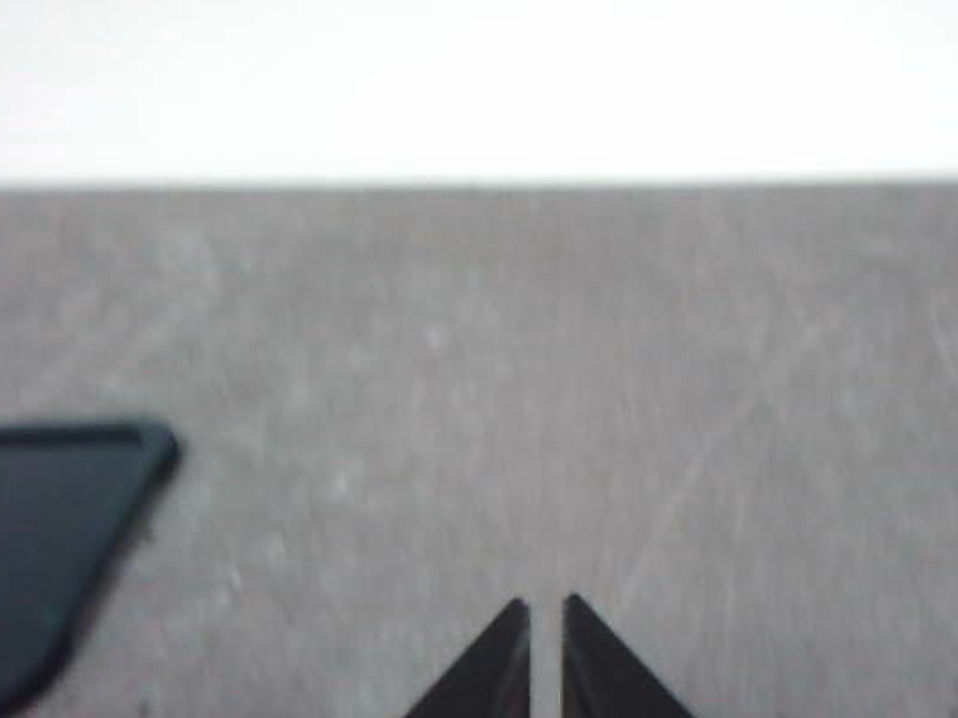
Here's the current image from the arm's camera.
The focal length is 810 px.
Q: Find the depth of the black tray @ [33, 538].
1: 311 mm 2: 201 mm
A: 1
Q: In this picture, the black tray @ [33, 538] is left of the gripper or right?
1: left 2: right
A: 1
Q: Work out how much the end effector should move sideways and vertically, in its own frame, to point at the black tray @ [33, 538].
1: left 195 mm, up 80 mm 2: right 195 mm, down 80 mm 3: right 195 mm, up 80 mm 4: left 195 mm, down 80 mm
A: 4
